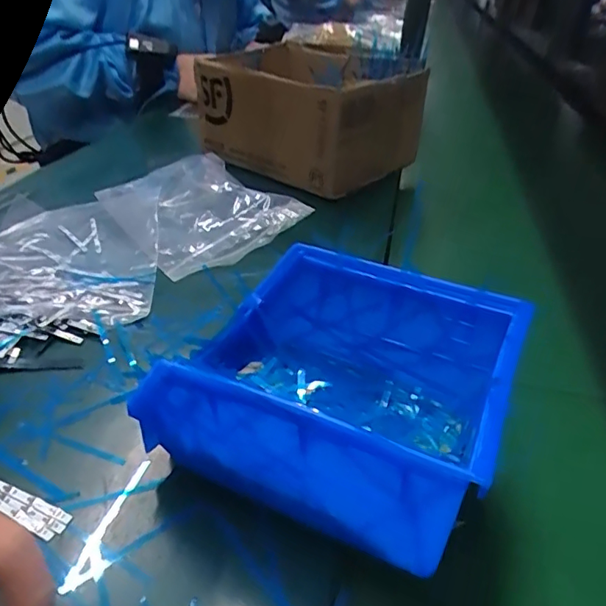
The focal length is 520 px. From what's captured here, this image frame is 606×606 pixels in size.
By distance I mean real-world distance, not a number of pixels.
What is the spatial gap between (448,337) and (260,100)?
358mm

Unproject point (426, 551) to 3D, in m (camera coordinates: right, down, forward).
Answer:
(0.043, 0.086, 0.181)

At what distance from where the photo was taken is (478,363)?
24.0 cm

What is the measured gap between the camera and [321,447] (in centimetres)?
18.0

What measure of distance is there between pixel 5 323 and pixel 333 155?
0.301 m

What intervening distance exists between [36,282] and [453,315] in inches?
10.71

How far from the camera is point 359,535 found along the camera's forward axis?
0.199 m

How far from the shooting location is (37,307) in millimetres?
322

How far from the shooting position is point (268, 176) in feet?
1.798

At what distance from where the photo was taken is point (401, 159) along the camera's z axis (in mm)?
588

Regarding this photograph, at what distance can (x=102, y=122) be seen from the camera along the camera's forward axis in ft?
2.731

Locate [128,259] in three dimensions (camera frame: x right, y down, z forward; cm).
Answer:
(-13.1, -3.3, 39.0)

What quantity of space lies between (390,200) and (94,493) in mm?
380

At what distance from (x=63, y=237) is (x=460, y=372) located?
1.064 feet

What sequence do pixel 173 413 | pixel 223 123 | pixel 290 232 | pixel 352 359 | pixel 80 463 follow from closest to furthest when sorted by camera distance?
pixel 173 413 → pixel 80 463 → pixel 352 359 → pixel 290 232 → pixel 223 123

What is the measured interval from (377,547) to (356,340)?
10.1 cm

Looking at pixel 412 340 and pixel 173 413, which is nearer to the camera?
pixel 173 413

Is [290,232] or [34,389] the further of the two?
[290,232]

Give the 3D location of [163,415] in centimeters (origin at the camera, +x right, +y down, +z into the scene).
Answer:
(-5.8, 4.6, 21.5)

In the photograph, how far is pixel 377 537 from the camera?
192 mm

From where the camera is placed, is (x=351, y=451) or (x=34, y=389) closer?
(x=351, y=451)

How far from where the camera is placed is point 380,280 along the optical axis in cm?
24.6

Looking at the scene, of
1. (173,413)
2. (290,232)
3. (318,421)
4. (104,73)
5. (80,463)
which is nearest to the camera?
(318,421)
